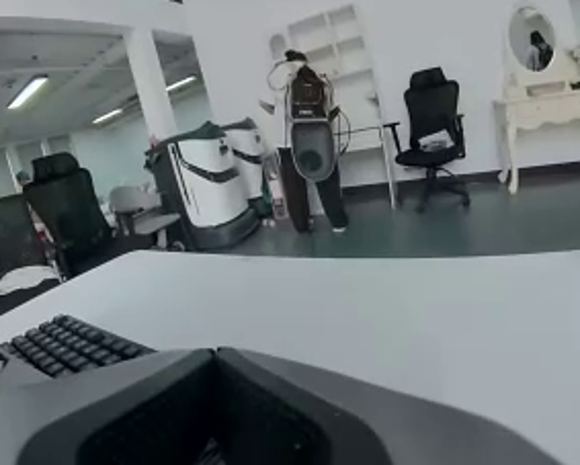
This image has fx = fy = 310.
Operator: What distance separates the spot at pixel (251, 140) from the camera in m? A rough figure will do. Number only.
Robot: 3.0
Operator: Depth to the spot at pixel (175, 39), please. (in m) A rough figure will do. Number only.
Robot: 3.1
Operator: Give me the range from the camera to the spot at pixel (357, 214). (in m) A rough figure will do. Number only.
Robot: 2.8
